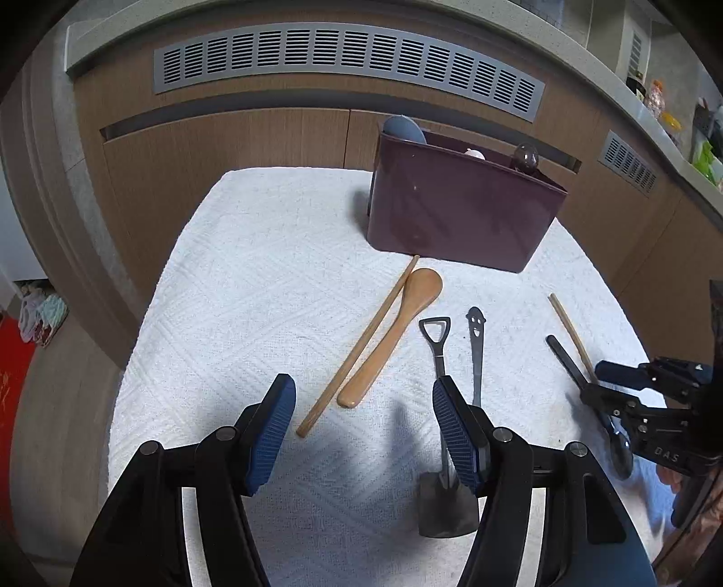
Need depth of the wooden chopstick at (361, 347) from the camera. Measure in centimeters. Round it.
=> 18 centimetres
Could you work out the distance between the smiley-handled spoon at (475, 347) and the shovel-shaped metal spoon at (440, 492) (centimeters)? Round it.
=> 11 centimetres
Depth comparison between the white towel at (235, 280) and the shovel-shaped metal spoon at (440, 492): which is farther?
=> the white towel
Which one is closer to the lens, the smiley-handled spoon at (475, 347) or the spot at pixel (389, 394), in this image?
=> the spot at pixel (389, 394)
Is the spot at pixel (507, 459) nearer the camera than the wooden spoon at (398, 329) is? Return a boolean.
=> true
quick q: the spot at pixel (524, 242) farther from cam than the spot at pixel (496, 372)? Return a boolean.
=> true
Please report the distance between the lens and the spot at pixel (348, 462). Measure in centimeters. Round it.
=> 14 centimetres
